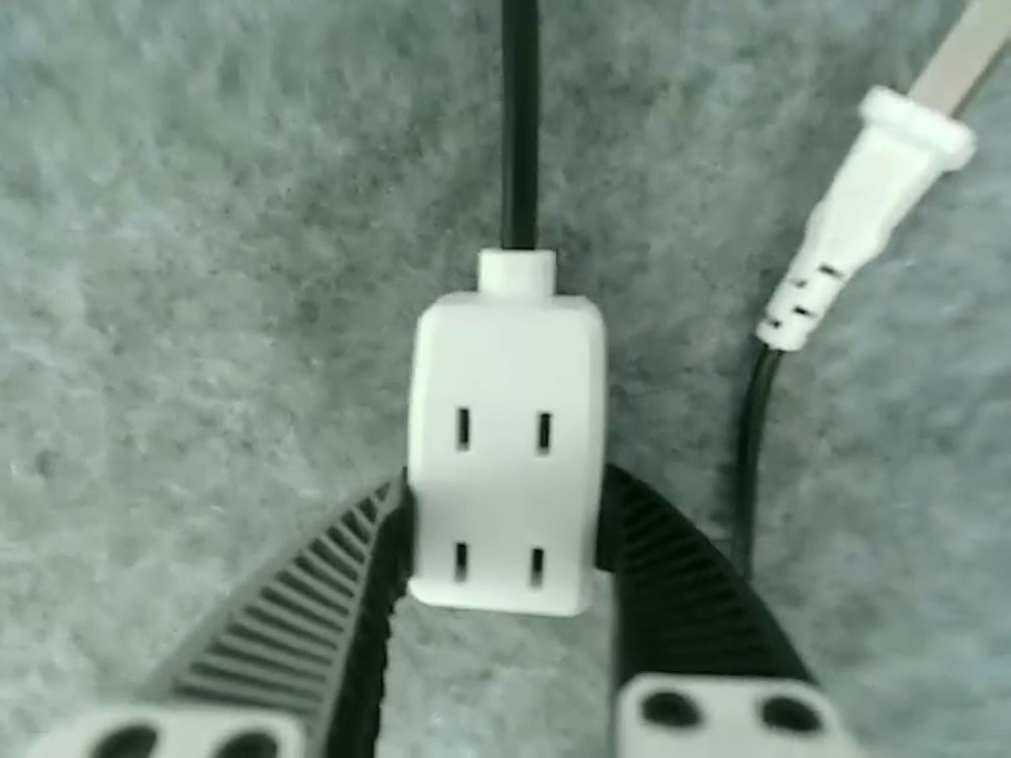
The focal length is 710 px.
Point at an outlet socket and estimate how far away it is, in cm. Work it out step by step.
Position in the image: (506, 411)
Endpoints: (494, 610), (518, 251)
Span in pixels = √((518 − 494)² + (610 − 251)²) = 360 px
Real span ≈ 5.7 cm
Distance = focal length × real span / span in pixels = 710 × 5.7 / 360 = 11.2 cm
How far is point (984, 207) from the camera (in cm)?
11.6
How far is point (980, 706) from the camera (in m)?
0.134
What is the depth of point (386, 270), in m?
0.124
